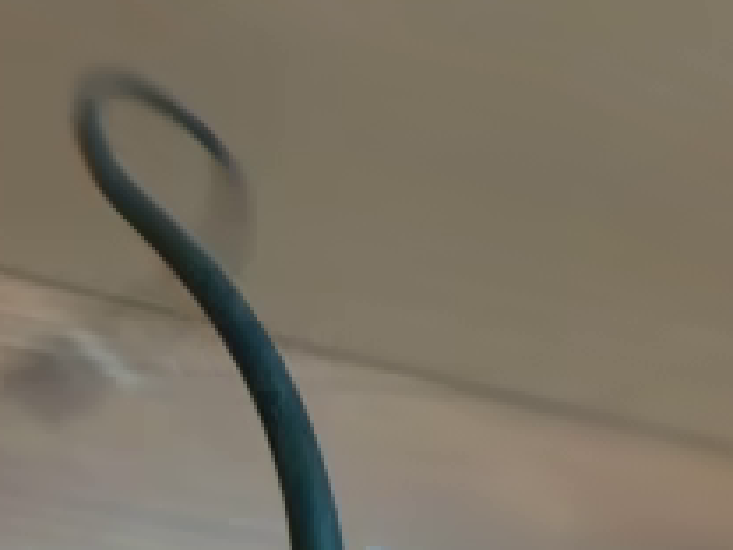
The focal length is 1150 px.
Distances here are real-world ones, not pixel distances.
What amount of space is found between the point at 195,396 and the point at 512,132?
0.252 meters

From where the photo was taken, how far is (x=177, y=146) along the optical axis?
577 mm

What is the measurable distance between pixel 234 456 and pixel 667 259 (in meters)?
0.269

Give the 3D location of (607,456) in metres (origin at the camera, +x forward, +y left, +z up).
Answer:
(0.771, -0.160, -0.120)

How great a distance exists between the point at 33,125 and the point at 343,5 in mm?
177

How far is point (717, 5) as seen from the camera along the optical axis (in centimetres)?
49.3

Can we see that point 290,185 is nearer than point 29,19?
No

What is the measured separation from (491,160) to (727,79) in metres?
0.120

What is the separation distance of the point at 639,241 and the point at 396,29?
0.198 m

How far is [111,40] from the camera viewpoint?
52.4cm

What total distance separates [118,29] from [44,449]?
24.1 centimetres

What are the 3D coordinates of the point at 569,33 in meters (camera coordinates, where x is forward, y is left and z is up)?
(0.509, -0.090, 0.108)

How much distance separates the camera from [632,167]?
577 millimetres

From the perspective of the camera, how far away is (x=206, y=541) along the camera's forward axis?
2.077 ft

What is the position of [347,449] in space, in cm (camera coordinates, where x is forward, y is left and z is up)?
(69.8, 1.2, -10.5)

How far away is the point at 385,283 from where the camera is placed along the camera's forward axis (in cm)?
66.3

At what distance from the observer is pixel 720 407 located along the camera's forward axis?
29.65 inches

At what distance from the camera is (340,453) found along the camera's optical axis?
27.35 inches

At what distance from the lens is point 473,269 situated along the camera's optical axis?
650 millimetres
